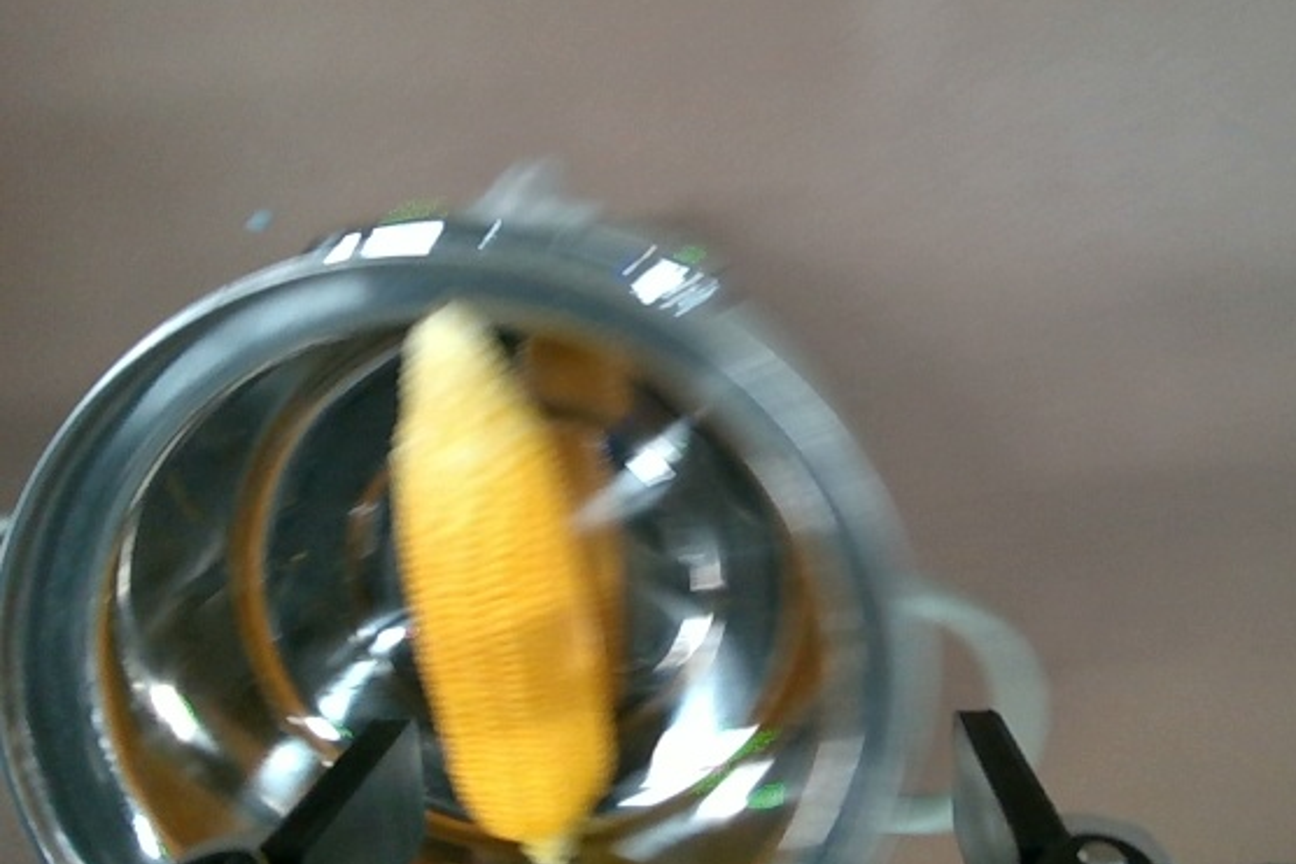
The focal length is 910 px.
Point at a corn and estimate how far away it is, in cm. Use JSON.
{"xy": [502, 592], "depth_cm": 22.9}
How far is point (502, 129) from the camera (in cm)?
33.0
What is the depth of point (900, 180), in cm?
33.3
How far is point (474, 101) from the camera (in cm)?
32.9
